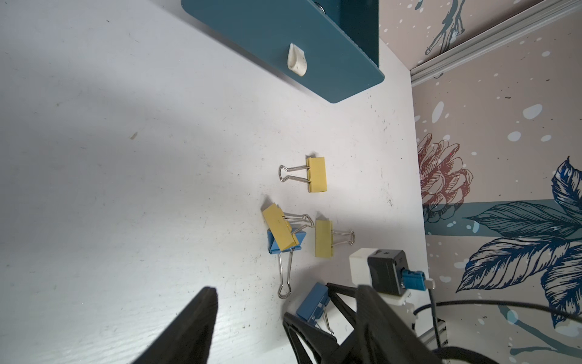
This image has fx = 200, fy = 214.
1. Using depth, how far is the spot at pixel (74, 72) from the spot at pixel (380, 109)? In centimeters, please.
53.8 centimeters
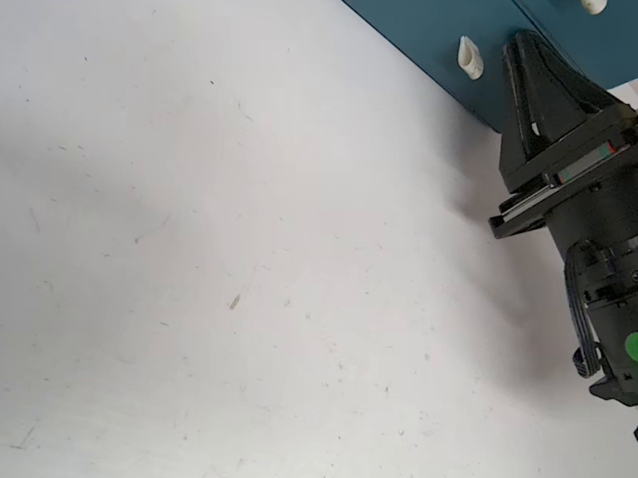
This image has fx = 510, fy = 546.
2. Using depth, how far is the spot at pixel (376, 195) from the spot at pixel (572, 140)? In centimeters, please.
10.9 centimeters
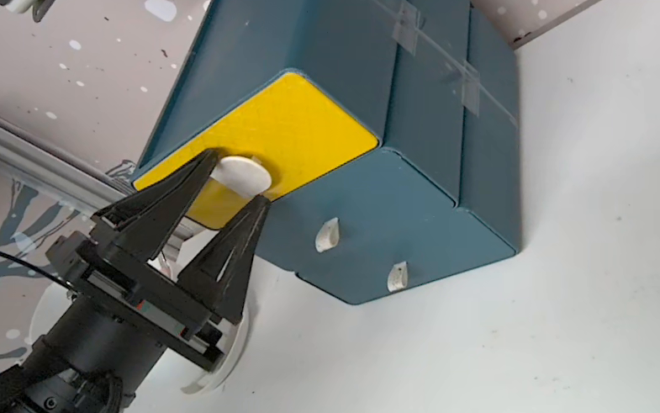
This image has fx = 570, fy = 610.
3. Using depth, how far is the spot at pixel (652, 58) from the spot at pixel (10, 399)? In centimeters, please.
45.8 centimeters
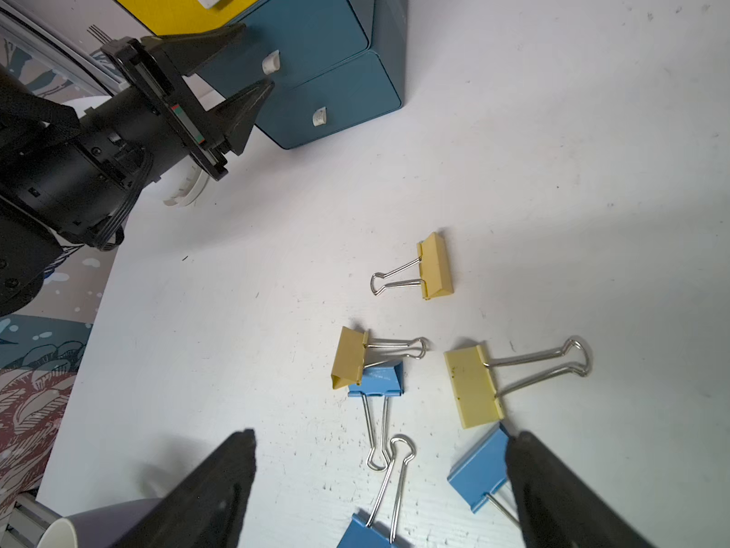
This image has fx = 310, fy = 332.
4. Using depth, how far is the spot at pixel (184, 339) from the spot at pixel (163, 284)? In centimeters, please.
12.3 centimeters
